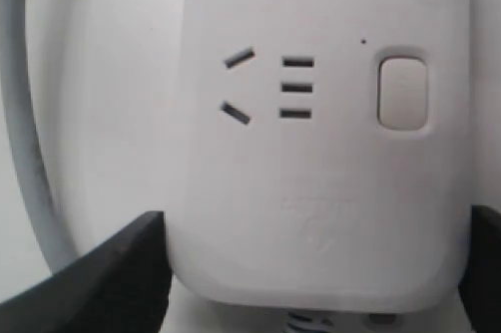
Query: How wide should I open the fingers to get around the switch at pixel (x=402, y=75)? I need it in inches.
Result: Looks like 0.4in.
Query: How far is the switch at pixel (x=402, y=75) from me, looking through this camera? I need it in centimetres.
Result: 11.4cm, roughly.
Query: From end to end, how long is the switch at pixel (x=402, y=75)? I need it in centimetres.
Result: close to 1.7cm
